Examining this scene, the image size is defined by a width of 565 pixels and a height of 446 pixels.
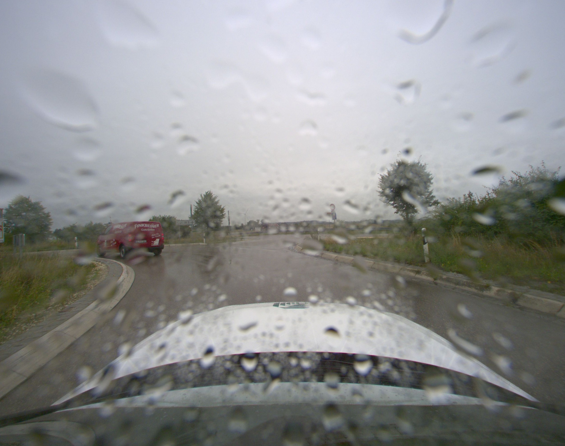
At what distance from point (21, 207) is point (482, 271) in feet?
128

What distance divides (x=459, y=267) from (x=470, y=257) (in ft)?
2.81

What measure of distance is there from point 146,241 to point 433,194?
58.9 feet

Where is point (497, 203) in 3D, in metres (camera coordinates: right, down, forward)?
(9.70, -0.85, 9.50)

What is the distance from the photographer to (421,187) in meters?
15.0

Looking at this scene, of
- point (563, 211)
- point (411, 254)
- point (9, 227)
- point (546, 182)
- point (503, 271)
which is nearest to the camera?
point (503, 271)

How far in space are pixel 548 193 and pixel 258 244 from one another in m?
15.9

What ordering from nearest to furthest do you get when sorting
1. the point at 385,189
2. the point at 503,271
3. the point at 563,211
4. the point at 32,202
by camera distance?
the point at 503,271 → the point at 563,211 → the point at 385,189 → the point at 32,202

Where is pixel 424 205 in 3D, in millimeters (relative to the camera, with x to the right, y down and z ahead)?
(9525, -1155, 14239)

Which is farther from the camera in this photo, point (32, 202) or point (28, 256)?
point (32, 202)

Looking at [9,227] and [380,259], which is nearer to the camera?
[380,259]

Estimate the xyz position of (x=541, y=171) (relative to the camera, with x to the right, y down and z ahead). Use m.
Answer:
(12.26, -2.41, 9.89)

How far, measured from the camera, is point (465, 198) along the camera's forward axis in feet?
33.9

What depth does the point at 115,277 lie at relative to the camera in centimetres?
617

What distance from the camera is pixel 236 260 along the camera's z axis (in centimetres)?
930

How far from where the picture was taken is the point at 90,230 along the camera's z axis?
93.0 feet

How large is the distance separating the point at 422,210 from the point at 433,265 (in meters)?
10.4

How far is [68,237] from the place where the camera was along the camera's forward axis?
30240 mm

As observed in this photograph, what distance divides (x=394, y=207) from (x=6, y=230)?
28555 mm

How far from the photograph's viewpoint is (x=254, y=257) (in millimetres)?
10204

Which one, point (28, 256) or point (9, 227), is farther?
point (9, 227)

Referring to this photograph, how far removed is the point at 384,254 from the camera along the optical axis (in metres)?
8.07

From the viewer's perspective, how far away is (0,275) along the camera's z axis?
6.33 m
